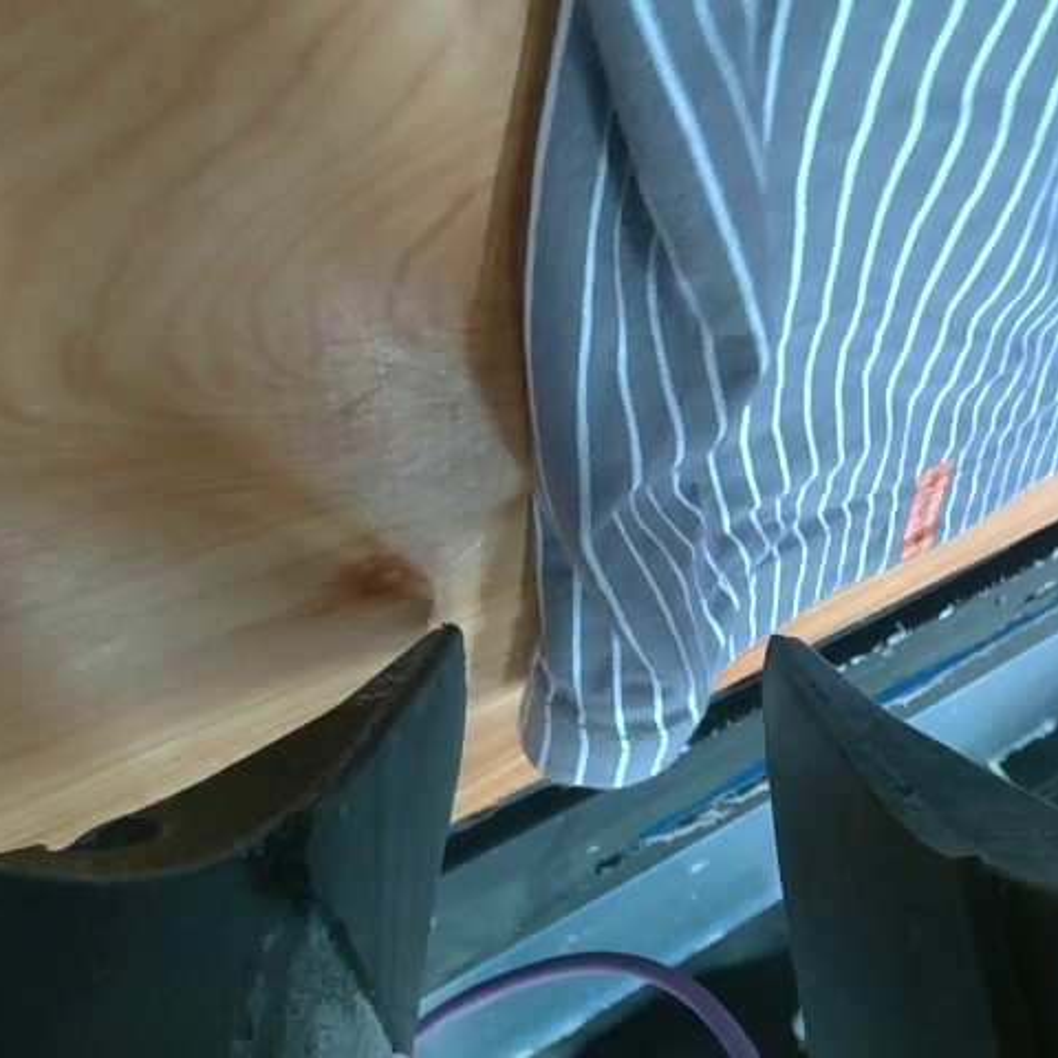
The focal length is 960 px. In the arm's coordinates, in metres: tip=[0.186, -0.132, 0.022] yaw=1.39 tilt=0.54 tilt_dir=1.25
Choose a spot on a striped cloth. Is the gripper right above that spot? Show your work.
Striped cloth: at (964, 241)
Spot straight below the gripper: (603, 636)
Gap right in the picture ≈ 0.063 m
Gap up in the picture ≈ 0.047 m
Picture right, in the arm's axes = (cos(yaw), sin(yaw)) = (cos(1.39), sin(1.39)) = (0.180, 0.984)
Picture up, in the arm's axes = (-sin(yaw), cos(yaw)) = (-0.984, 0.180)
Move = gap right * picture right + gap up * picture up = 0.063 * (0.180, 0.984) + 0.047 * (-0.984, 0.180) = (-0.035, 0.070) m
New position = tip + move = (0.186, -0.132) + (-0.035, 0.070) = (0.151, -0.062) m
Distance to move = sqrt((-0.035)^2 + 0.070^2) = 0.078 m
Lined up (within 0.02 m)? 0.078 >= 0.02, so no
